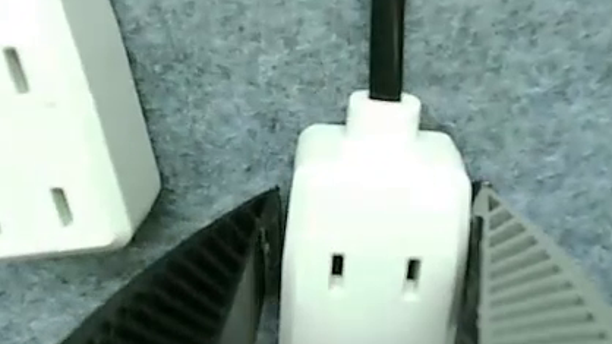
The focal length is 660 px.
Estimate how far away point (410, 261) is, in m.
0.107
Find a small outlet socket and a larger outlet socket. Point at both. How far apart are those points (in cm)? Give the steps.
Small outlet socket: pixel (374, 265), depth ≈ 10.4 cm
Larger outlet socket: pixel (10, 90), depth ≈ 8.8 cm
Difference in the image plane ≈ 5.6 cm
Depth difference = 10.4 - 8.8 = 1.6 cm
Total distance = sqrt(difference in the image plane^2 + depth difference^2) = sqrt(5.6^2 + 1.6^2) = 5.8 cm
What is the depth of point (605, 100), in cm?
10.9
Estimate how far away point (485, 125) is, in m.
0.111
